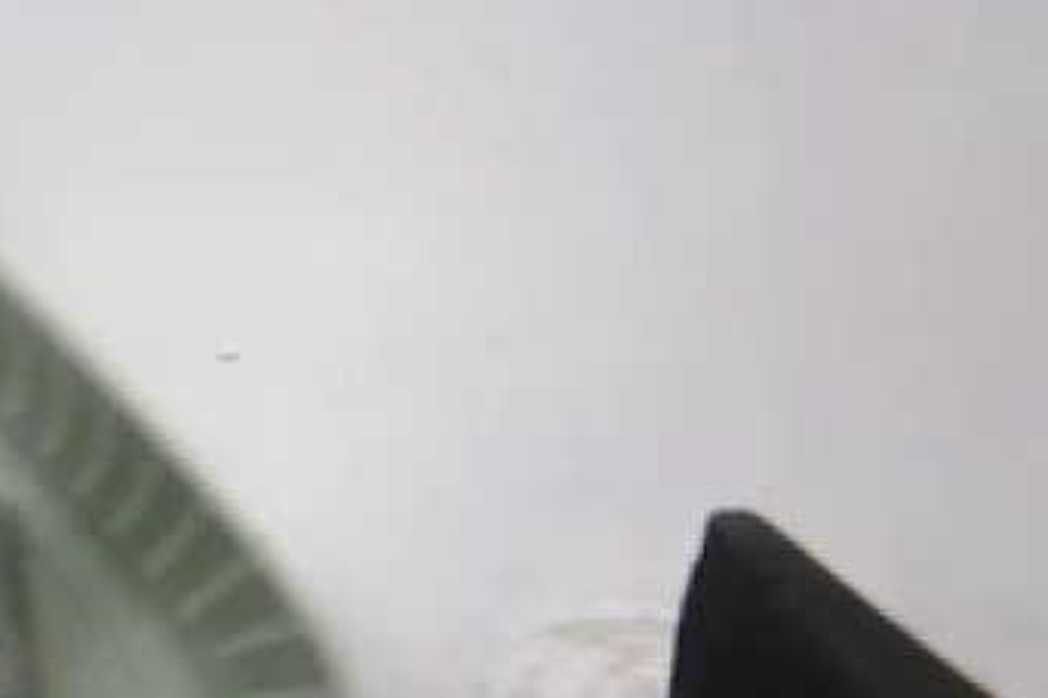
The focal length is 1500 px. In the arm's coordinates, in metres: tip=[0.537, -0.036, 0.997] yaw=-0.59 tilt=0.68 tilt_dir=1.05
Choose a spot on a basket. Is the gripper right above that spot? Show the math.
Basket: at (219, 665)
Where the gripper would land: (344, 689)
Offset right in the picture: about -0.028 m
Offset up in the picture: about 0.005 m
Picture right, in the arm's axes = (cos(yaw), sin(yaw)) = (cos(-0.59), sin(-0.59)) = (0.831, -0.556)
Picture up, in the arm's axes = (-sin(yaw), cos(yaw)) = (0.556, 0.831)
Move = offset right * picture right + offset up * picture up = -0.028 * (0.831, -0.556) + 0.005 * (0.556, 0.831) = (-0.020, 0.020) m
New position = tip + move = (0.537, -0.036) + (-0.020, 0.020) = (0.517, -0.016) m
Length of the move = sqrt((-0.020)^2 + 0.020^2) = 0.028 m
Lined up (within 0.02 m)? 0.028 >= 0.02, so no
